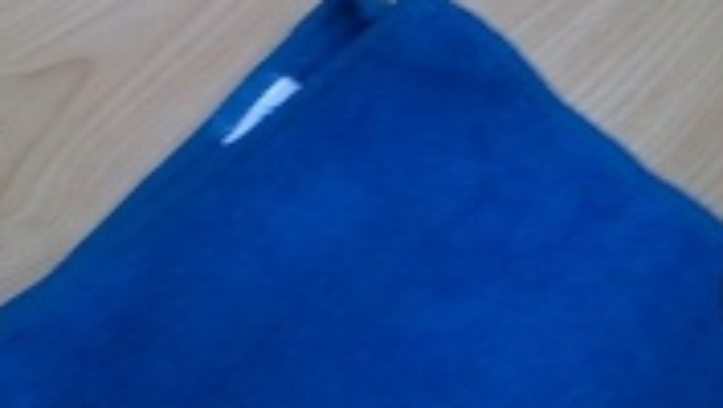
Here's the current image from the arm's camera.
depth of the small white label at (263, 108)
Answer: roughly 7.8 inches
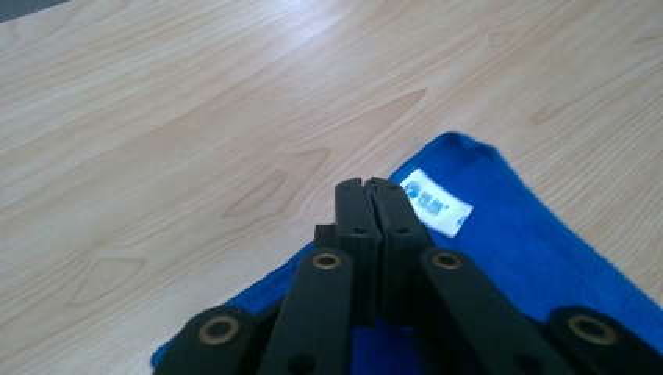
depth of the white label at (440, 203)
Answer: roughly 6.4 inches
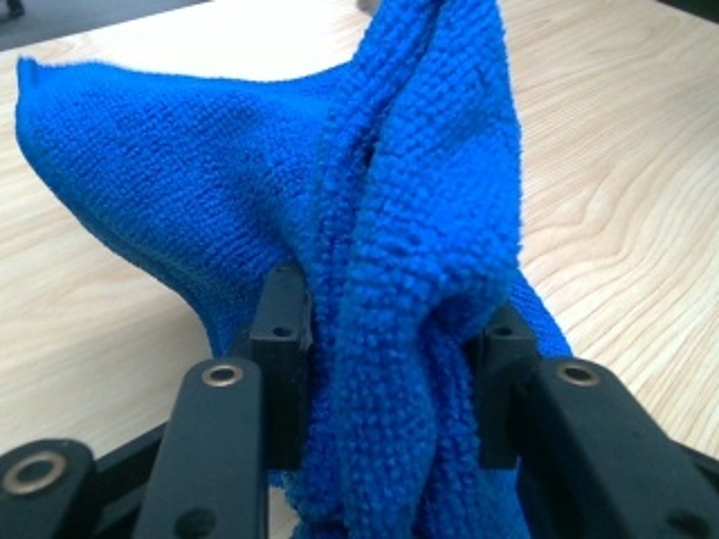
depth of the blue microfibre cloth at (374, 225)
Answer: roughly 2.9 inches
